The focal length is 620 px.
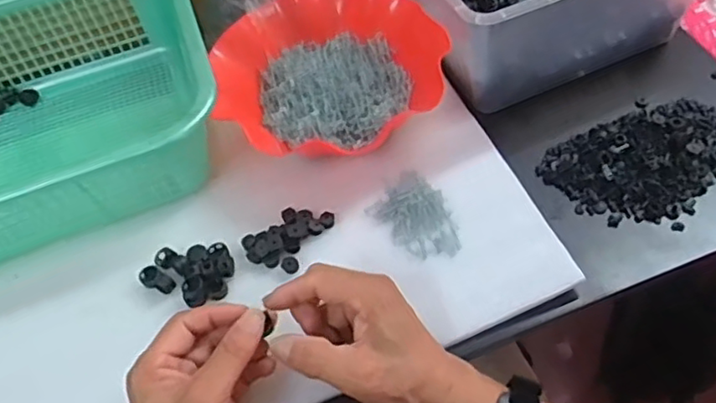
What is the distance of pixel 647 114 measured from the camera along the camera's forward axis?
22.54 inches

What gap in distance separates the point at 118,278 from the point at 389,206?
0.232 metres

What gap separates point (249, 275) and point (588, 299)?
276 mm

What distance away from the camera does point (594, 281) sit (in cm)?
48.5

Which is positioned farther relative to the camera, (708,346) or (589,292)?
(708,346)

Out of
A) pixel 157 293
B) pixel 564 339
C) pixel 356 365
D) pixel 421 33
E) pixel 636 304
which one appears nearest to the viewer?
pixel 356 365

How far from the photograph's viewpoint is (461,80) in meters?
0.609

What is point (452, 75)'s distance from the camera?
2.047ft

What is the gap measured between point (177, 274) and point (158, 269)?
1.8 cm

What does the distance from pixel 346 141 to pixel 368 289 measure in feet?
0.699

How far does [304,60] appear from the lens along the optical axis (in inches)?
24.90

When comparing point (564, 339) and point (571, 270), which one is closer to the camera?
point (571, 270)

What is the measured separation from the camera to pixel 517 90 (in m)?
0.590

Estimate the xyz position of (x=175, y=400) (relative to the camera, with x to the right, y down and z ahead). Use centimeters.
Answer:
(-10.8, 11.9, 39.5)

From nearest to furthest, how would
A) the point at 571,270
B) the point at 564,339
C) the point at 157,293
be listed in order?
the point at 571,270, the point at 157,293, the point at 564,339

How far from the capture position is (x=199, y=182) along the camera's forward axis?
57.0 cm

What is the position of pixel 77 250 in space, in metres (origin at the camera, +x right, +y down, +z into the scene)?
(-0.237, 0.040, 0.560)

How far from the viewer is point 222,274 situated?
1.715 ft

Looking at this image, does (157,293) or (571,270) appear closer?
(571,270)

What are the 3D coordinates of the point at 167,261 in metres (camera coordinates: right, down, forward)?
(-0.156, 0.049, 0.539)

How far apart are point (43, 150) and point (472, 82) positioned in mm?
439

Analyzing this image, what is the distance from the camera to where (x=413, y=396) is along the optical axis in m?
0.406
